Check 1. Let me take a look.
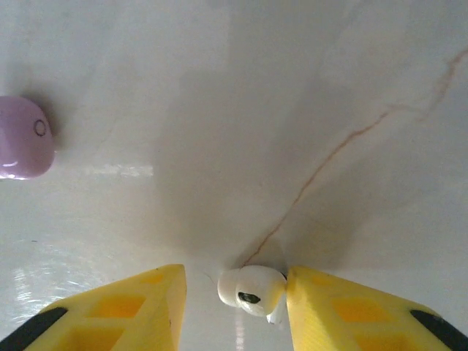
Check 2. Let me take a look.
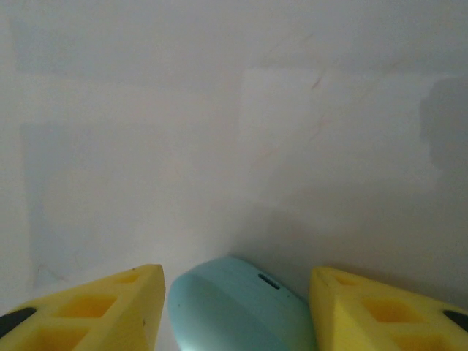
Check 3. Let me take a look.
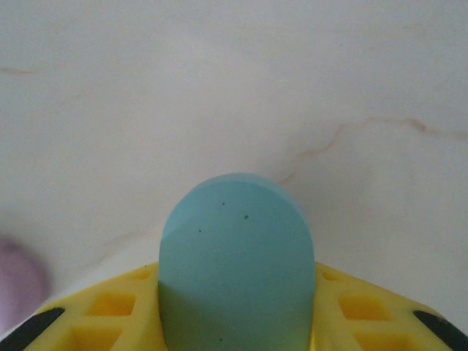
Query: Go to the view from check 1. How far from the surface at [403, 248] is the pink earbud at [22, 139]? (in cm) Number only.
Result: 11.2
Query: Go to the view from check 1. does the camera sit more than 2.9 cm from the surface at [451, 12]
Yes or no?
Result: yes
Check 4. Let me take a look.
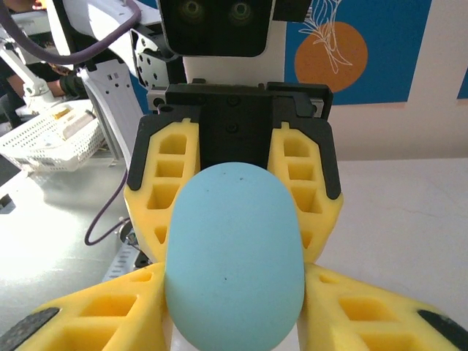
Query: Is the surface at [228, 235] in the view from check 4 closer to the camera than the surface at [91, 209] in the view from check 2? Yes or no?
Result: yes
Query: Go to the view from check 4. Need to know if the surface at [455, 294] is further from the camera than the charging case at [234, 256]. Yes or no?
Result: yes
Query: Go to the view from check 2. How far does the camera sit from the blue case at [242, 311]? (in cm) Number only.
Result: 8.8
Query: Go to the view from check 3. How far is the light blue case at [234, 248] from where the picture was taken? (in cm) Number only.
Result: 7.1
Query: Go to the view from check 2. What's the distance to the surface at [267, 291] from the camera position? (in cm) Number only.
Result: 9.4
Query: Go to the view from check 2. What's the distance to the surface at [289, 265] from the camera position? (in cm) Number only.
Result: 10.2
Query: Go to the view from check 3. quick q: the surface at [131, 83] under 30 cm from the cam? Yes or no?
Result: yes
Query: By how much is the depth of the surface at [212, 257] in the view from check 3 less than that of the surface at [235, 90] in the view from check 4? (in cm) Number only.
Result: 7.0
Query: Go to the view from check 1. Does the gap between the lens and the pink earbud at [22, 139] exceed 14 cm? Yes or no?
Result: no
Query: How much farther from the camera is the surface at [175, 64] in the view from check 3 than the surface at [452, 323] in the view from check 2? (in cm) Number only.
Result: 7.2
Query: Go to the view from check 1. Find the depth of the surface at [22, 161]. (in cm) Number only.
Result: 7.2
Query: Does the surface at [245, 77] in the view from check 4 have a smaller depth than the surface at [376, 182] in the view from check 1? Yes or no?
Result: no
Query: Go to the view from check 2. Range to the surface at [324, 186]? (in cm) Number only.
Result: 9.1
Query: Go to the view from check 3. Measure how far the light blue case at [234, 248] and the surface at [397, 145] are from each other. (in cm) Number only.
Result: 7.9
